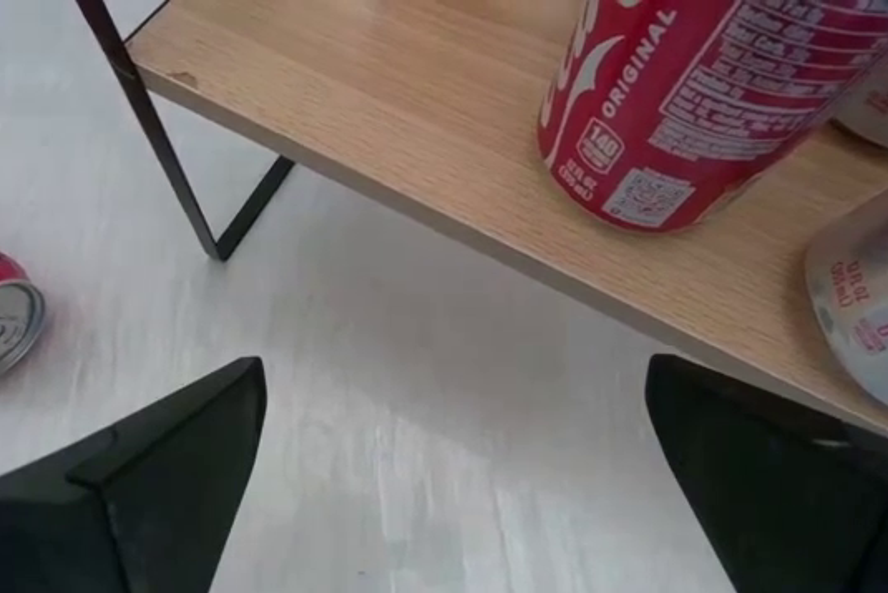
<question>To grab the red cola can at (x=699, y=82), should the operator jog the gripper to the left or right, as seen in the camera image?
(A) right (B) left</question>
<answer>(A) right</answer>
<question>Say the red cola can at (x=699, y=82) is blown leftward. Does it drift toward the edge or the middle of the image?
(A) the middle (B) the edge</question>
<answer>(A) the middle</answer>
